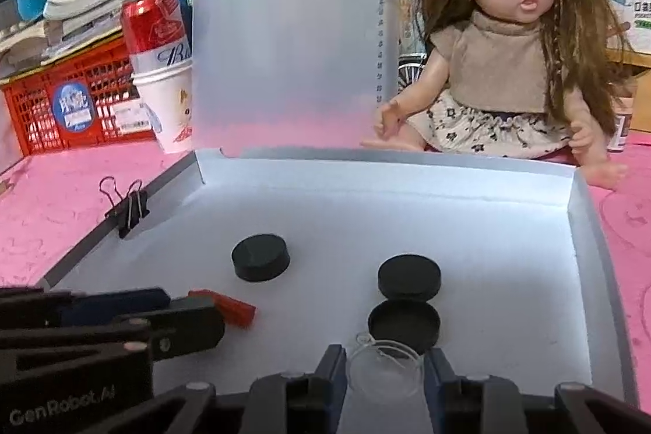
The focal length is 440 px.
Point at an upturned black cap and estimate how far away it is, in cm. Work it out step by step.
Position in the image: (404, 325)
Edge pixels: (371, 311), (439, 334)
Apparent span = √((439 - 371)² + (334 - 311)²) = 72 px
Actual span ≈ 3.5 cm
Distance = focal length · actual span / apparent span = 440 · 3.5 / 72 = 21.4 cm
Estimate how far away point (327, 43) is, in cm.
36.2
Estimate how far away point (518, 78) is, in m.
0.325
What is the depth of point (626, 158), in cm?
34.8
